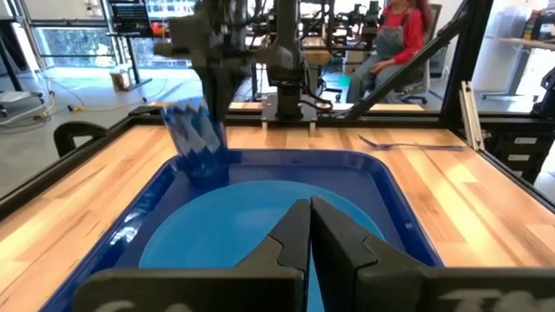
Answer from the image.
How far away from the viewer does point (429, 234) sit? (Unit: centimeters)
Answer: 35.9
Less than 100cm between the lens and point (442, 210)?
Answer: yep
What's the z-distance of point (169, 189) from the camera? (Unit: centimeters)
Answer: 44.4
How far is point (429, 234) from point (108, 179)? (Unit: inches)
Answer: 18.7
